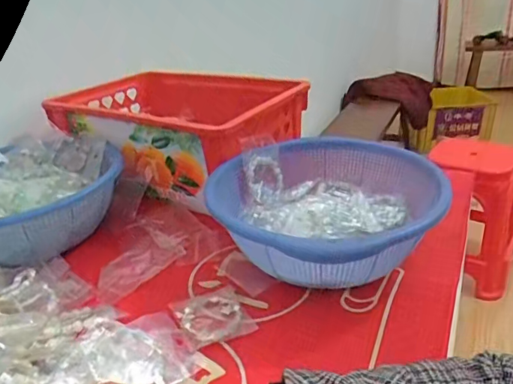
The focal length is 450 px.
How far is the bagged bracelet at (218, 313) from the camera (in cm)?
45.7
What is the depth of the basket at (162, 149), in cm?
74.1
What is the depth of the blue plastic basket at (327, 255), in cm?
52.2
